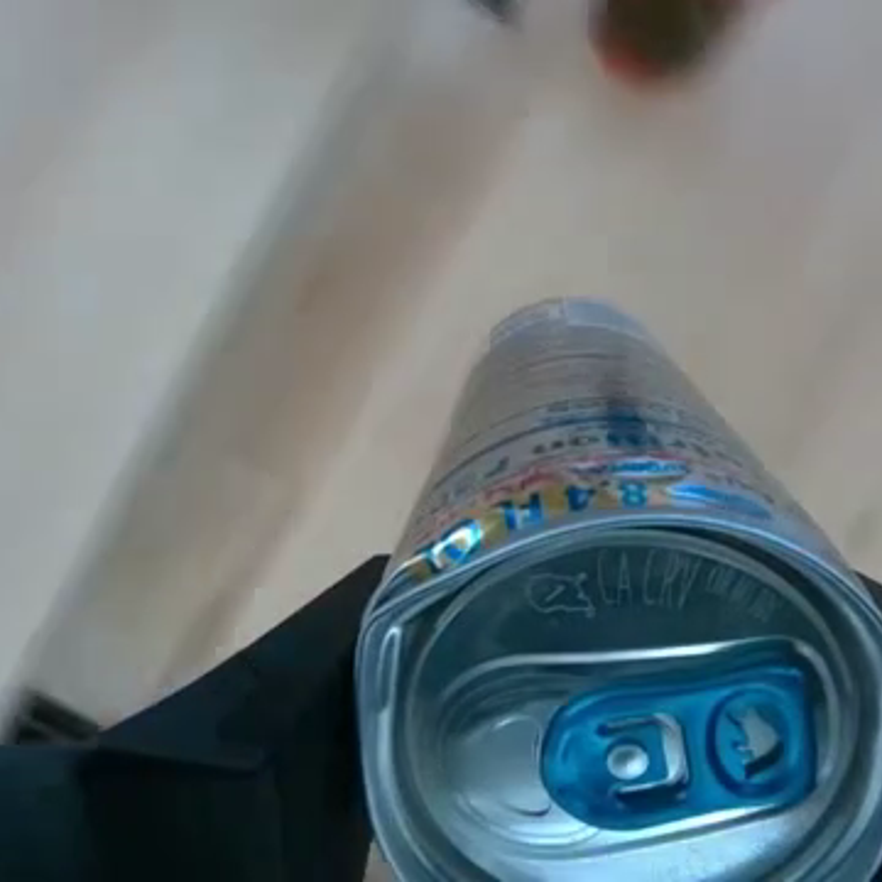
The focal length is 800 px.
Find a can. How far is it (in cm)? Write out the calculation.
Pixel: (618, 640)
Edges: (376, 591), (866, 591)
Size in the image = 866 - 376 = 490 px
Actual size: about 4.3 cm
Distance = focal length * actual size / size in the image = 800 * 4.3 / 490 = 7.0 cm
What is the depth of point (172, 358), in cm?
37.1
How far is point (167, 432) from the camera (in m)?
0.374
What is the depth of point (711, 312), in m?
0.379
